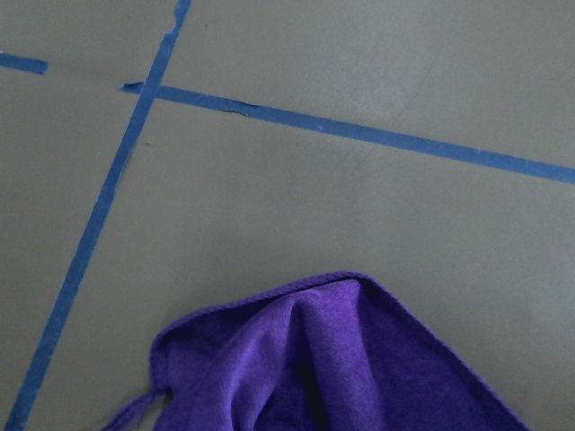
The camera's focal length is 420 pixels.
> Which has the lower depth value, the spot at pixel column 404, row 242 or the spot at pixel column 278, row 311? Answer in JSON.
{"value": "spot at pixel column 278, row 311"}
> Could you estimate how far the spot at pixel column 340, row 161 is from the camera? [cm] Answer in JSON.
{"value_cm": 25.3}
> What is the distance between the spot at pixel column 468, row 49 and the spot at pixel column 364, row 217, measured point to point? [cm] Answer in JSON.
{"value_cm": 14.0}
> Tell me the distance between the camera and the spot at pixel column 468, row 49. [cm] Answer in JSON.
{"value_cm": 27.7}
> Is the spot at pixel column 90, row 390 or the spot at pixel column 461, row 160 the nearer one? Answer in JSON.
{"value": "spot at pixel column 90, row 390"}
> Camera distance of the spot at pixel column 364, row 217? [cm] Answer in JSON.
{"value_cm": 24.2}
